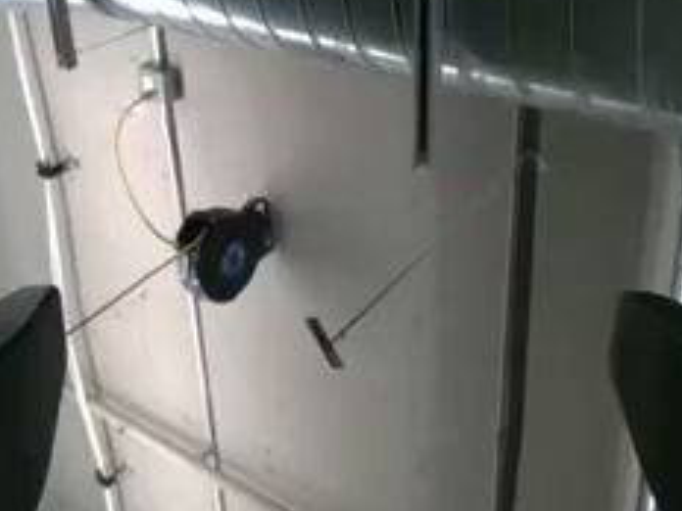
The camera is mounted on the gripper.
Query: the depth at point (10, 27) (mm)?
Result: 2967 mm
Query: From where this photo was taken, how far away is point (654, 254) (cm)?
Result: 209.0 cm
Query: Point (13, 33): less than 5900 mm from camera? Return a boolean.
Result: True
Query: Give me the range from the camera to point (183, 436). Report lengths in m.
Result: 3.377 m
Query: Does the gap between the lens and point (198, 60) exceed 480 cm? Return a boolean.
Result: False
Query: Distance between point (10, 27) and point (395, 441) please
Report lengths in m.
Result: 1.770 m
